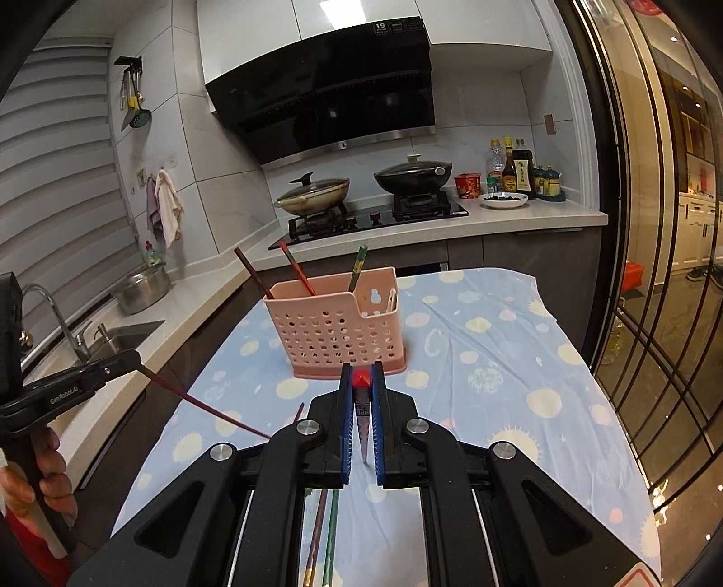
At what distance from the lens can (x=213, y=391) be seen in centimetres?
44.0

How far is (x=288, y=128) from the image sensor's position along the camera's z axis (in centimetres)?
109.5

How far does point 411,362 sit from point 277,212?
1.32 meters

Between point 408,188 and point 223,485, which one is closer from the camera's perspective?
point 223,485

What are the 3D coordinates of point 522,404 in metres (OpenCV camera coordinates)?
(0.203, 0.129, 0.300)

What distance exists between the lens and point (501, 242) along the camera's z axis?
822 mm

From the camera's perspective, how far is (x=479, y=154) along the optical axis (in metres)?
1.18

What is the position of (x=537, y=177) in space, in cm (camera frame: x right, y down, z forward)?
(75.6, -54.7, 95.5)

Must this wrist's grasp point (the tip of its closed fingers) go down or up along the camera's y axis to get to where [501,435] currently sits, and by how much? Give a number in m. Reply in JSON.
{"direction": "down", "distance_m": 0.118}

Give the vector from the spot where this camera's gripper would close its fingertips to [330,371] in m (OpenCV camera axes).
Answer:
(-0.053, 0.069, 0.296)

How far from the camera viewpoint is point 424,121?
3.498ft

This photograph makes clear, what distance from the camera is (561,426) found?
9.87 inches

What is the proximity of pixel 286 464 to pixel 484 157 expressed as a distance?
149.9cm

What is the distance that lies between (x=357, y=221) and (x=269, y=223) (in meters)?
0.56

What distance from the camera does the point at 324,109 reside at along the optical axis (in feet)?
3.37

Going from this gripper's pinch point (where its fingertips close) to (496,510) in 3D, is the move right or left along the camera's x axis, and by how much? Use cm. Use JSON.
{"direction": "right", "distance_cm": 3.2}

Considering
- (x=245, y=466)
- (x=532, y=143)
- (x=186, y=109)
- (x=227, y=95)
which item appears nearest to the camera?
(x=245, y=466)

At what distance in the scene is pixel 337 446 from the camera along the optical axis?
0.07m

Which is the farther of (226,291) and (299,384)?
(226,291)

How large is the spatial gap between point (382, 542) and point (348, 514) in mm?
49

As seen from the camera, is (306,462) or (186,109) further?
(186,109)

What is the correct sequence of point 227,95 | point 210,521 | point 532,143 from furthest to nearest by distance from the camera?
point 532,143 > point 227,95 > point 210,521

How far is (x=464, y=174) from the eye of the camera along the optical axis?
1.17 meters

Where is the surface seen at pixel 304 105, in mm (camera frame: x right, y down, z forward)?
(-253, -848, 964)

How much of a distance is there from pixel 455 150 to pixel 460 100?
0.28 metres

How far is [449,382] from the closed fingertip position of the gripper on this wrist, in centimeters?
27.9

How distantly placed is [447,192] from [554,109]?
698 millimetres
